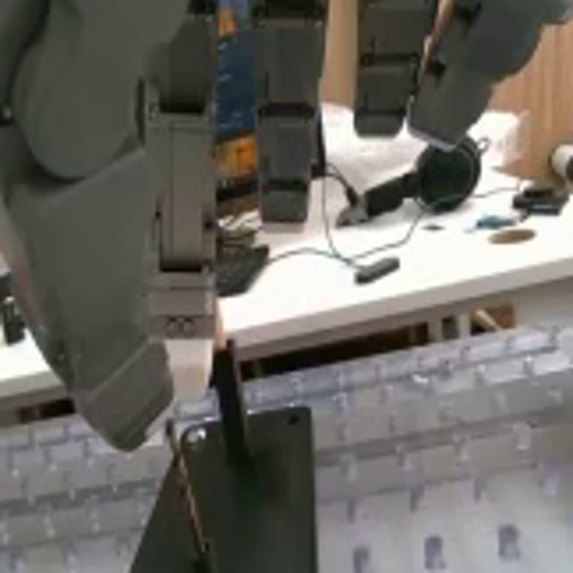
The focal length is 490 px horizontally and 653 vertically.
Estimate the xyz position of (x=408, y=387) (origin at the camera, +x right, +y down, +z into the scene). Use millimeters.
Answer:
(65, 41, 265)

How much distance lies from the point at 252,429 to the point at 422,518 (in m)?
0.09

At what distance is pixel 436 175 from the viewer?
84.0 centimetres

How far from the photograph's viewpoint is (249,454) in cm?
22.2

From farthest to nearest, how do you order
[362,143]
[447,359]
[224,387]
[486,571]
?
[362,143] > [447,359] > [224,387] > [486,571]

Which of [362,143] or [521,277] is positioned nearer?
[521,277]

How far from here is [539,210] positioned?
2.406 feet

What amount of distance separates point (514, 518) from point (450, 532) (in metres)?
0.02

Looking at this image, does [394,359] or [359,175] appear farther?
[359,175]

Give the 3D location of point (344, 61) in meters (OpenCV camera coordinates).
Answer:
(0.298, -0.874, 2.528)

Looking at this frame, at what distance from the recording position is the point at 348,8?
2.49 meters

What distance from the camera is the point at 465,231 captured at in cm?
73.4

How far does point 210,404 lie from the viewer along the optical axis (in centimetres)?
29.4

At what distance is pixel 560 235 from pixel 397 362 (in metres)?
0.45

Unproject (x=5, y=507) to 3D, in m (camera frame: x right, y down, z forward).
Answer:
(-0.146, 0.087, 0.242)

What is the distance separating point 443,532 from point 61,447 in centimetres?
22.0

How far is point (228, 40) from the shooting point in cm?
89.5

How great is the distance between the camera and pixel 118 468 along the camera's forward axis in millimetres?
253

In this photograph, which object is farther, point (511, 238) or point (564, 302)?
point (511, 238)

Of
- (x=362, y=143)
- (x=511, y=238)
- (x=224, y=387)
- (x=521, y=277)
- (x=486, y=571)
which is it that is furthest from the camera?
(x=362, y=143)

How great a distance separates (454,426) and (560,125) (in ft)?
8.39

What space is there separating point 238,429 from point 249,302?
1.481 ft

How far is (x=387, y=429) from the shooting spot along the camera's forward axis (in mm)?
237
